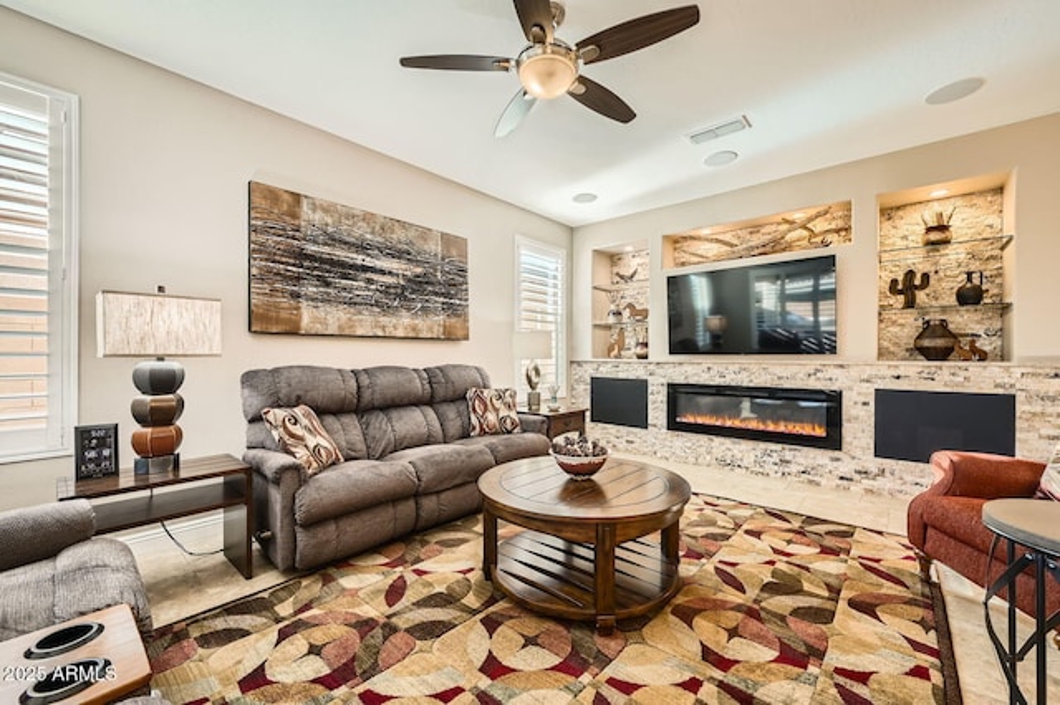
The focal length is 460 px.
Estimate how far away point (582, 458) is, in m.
2.424
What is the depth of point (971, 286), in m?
3.750
